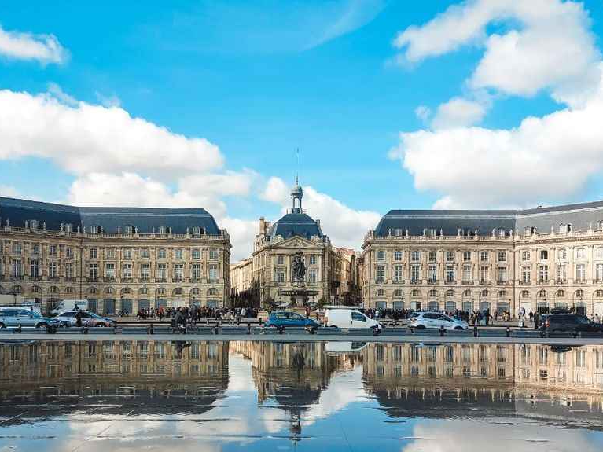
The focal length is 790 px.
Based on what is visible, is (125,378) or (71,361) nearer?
(125,378)

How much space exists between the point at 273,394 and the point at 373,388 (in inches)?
126

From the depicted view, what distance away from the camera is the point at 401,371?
2814cm

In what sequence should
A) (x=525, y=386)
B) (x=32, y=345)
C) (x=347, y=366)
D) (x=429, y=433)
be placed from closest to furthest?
(x=429, y=433) → (x=525, y=386) → (x=347, y=366) → (x=32, y=345)

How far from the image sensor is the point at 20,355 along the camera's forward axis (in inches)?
1325

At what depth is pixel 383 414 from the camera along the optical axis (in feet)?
61.4

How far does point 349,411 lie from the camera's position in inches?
752

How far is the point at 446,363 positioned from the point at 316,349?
888cm

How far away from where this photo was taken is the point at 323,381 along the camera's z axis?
2472 centimetres

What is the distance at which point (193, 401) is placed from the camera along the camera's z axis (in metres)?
20.5

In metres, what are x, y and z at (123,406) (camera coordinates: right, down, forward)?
(-4.44, 4.48, 19.60)

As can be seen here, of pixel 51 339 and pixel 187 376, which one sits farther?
pixel 51 339

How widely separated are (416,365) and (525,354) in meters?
9.19

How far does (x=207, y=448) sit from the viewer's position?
49.5 ft

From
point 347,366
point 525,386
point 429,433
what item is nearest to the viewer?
point 429,433

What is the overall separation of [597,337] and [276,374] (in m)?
33.4

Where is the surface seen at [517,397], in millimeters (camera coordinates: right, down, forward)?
(5946, 4715, 21714)

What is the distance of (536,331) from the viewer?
2094 inches

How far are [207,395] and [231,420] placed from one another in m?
4.07

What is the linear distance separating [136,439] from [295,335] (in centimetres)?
3276

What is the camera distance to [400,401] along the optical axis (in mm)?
20809

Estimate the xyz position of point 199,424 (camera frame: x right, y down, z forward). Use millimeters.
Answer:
(-2250, 4363, 17349)
